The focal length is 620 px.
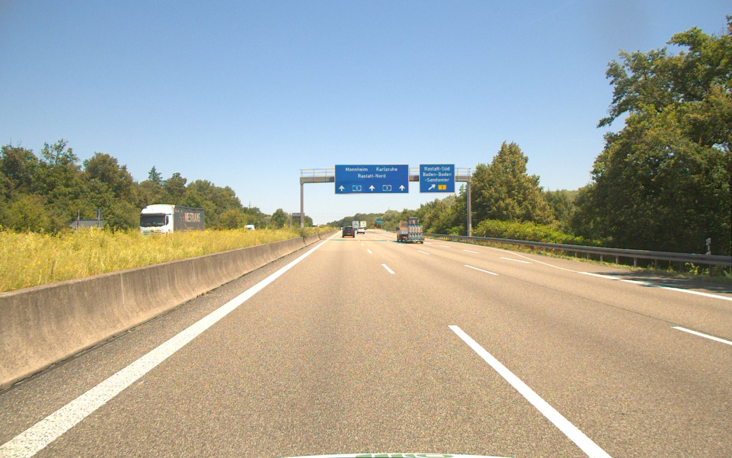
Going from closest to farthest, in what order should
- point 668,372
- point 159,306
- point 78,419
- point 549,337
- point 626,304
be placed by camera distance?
point 78,419 → point 668,372 → point 549,337 → point 159,306 → point 626,304

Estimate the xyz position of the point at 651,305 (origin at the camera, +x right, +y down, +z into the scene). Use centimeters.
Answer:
(589, 161, 1298)

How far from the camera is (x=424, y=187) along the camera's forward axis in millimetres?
76867

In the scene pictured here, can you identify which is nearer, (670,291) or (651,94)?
(670,291)

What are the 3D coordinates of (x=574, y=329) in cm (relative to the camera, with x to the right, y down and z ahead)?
(317, 155, 962)

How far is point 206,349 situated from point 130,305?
2273 millimetres

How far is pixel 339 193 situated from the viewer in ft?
251

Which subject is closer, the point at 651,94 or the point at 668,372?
the point at 668,372

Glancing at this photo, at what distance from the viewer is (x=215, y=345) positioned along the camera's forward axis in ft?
26.2

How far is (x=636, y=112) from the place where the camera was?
1420 inches

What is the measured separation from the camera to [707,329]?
982 cm

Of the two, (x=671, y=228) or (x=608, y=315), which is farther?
(x=671, y=228)

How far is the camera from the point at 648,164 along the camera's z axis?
37.9 m

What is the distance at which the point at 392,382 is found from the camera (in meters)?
6.15

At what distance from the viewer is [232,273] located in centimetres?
1741

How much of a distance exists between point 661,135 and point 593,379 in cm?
3117

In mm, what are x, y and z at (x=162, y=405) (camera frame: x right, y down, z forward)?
(-1789, 1464, 5270)

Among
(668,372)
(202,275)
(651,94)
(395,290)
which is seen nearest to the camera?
(668,372)

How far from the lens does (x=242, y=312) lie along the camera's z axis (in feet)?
36.3

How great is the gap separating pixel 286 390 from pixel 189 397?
90 cm

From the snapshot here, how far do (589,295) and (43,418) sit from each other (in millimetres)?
12638

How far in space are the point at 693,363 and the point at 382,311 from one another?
18.5 ft

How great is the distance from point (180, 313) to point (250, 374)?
15.6 feet
